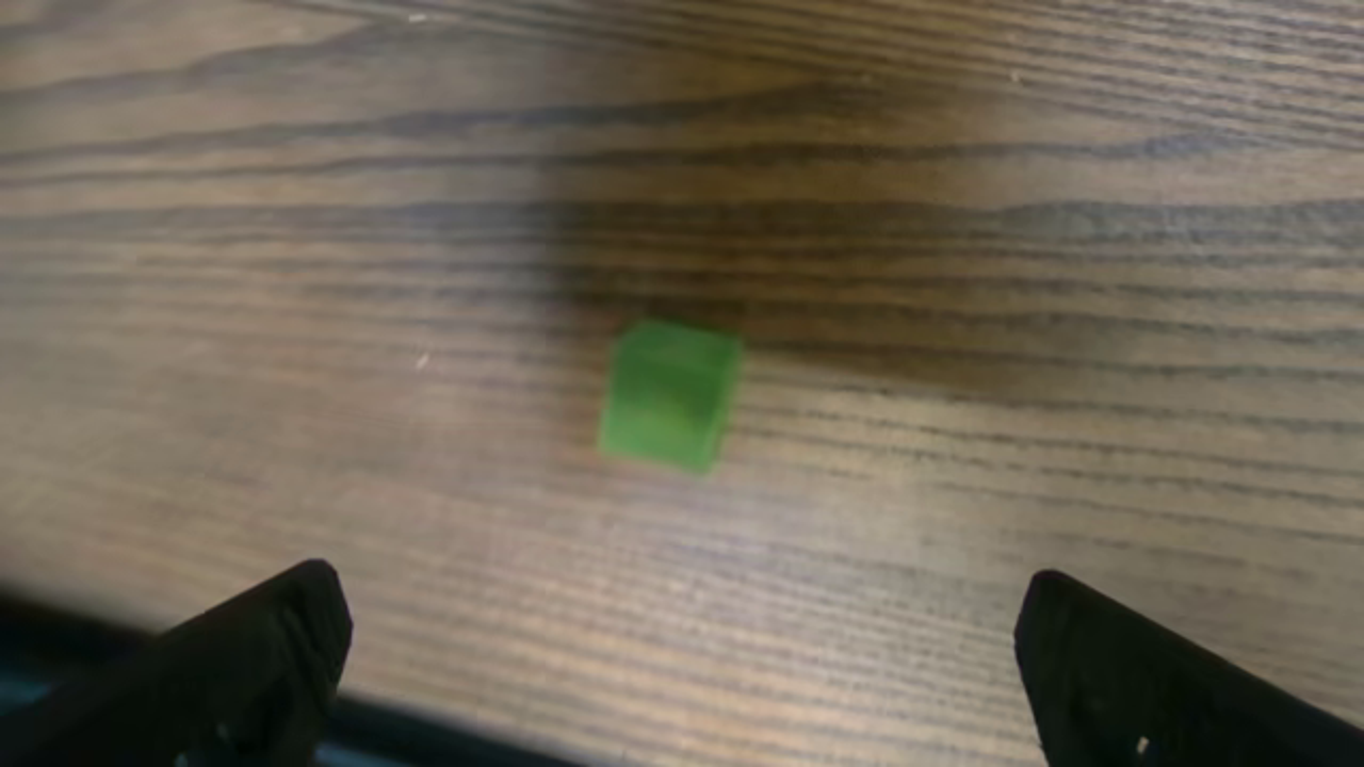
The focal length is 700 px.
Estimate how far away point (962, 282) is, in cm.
15.7
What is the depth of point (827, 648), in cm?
19.3
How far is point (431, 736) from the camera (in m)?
0.231
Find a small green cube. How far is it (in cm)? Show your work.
Pixel: (672, 395)
Edges: (607, 380), (730, 407)
Size in pixels = √((730 - 607)² + (407 - 380)²) = 126 px
Real size ≈ 2.7 cm
Depth = focal length · real size / size in pixels = 700 · 2.7 / 126 = 15.0 cm
